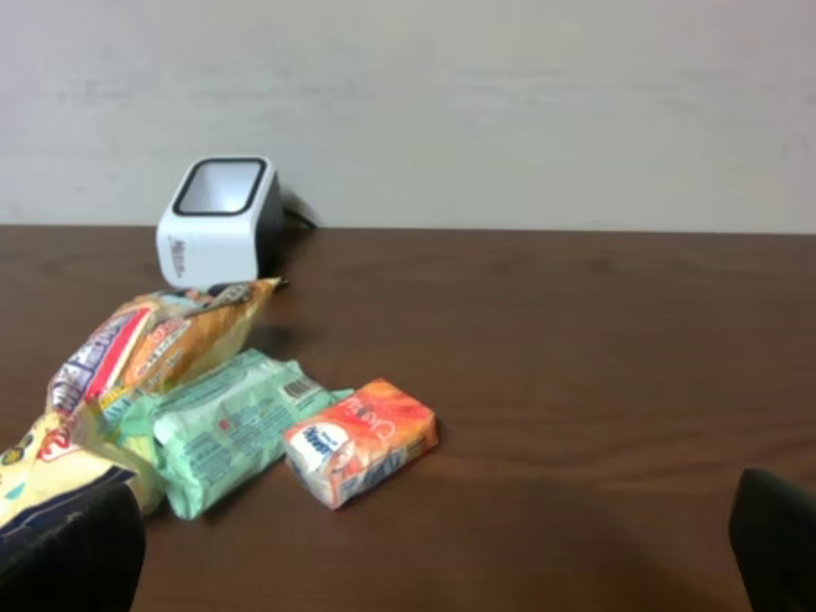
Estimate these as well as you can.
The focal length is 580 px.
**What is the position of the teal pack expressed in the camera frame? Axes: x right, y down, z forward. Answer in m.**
(-0.109, 0.055, 0.307)

